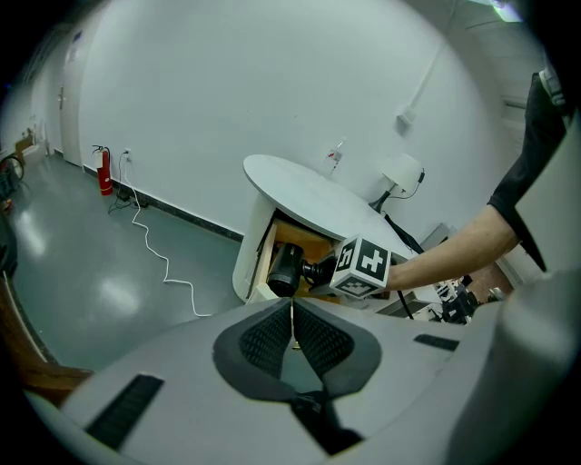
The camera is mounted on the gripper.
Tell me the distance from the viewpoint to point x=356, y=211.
approximately 51.2 cm
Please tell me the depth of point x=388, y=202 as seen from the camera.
approximately 82.1 cm
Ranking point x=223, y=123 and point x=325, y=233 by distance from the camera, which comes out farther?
point x=223, y=123
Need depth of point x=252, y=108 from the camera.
approximately 56.6 cm
